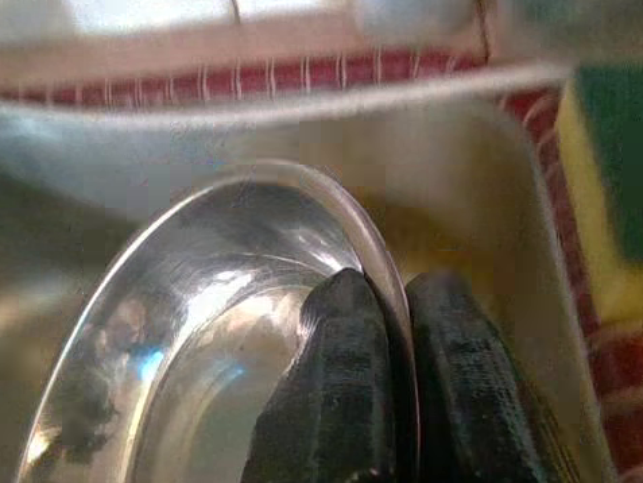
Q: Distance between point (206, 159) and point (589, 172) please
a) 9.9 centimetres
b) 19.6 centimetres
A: b)
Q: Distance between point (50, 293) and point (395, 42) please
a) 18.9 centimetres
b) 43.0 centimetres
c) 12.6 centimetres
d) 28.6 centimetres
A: d)
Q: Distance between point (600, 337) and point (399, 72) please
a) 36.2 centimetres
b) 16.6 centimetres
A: b)
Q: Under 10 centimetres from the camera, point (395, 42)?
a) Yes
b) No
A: b)
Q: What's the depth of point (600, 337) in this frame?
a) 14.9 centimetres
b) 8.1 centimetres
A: a)
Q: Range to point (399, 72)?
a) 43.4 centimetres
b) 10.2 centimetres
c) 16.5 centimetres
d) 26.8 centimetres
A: d)
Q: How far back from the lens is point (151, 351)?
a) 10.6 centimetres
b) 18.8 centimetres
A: b)
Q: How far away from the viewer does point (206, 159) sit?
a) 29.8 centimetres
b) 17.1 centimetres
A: a)
